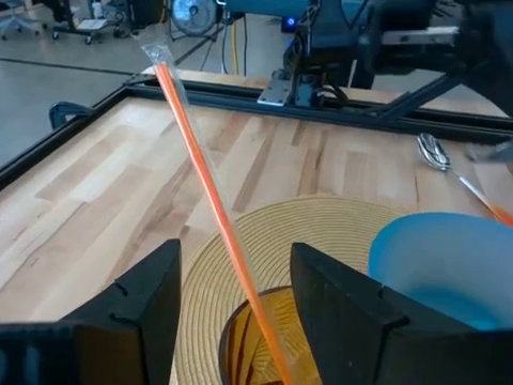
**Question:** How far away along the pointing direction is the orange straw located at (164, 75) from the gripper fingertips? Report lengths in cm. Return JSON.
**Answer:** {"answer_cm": 11.8}

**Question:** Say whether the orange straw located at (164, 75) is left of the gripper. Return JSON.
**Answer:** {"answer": true}

